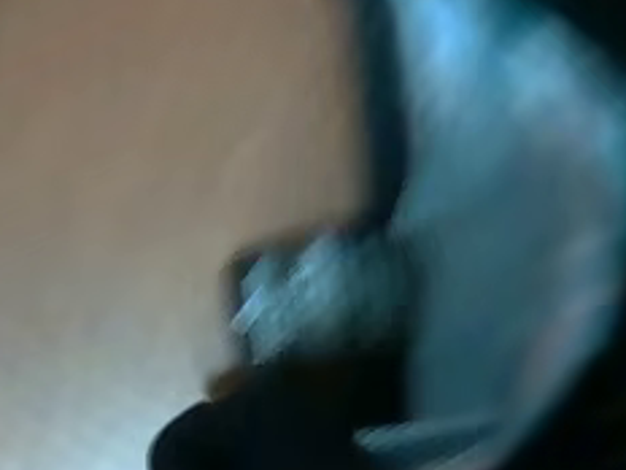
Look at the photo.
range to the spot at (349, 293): 236 millimetres.
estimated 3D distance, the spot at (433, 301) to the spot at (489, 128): 49 millimetres.
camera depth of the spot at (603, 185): 235 millimetres.
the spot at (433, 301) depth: 235 millimetres.
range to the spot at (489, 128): 239 millimetres.
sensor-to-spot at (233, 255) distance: 238 millimetres.
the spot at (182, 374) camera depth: 235 millimetres.
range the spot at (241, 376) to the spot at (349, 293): 37 millimetres.
